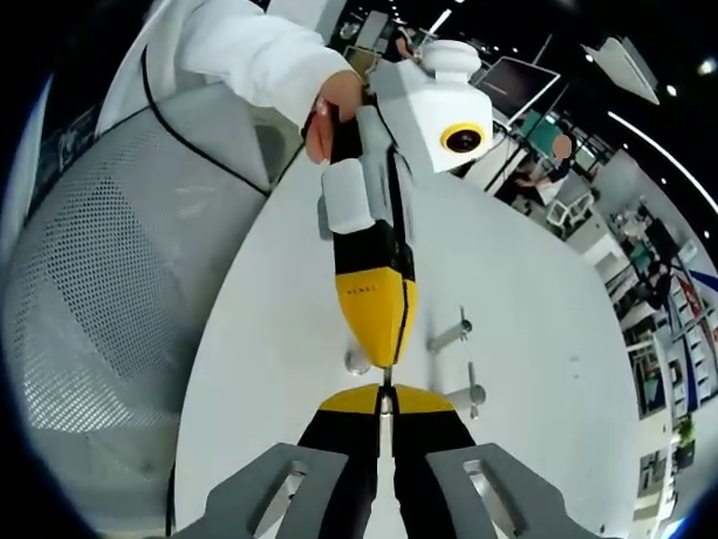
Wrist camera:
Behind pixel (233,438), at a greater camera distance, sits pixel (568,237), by 2301 millimeters.
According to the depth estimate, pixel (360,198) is 98 millimeters from the camera.
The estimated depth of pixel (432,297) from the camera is 301 millimeters.
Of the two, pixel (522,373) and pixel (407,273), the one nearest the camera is pixel (407,273).
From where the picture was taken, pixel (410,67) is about 106 millimeters away.
